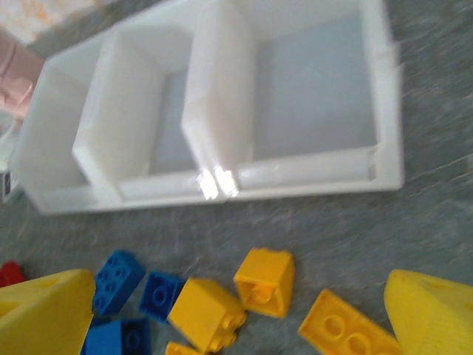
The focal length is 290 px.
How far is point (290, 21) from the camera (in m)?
0.266
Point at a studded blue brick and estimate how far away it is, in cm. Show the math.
Position in the image: (119, 277)
Endpoints: (98, 273), (130, 294)
Size in the image = √((130 − 98)² + (294 − 273)²) = 38 px
Real size ≈ 3.6 cm
Depth = focal length × real size / size in the image = 290 × 3.6 / 38 = 27.5 cm
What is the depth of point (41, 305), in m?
0.069
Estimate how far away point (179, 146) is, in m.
0.300
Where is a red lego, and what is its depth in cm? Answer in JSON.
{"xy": [12, 275], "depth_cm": 34.0}
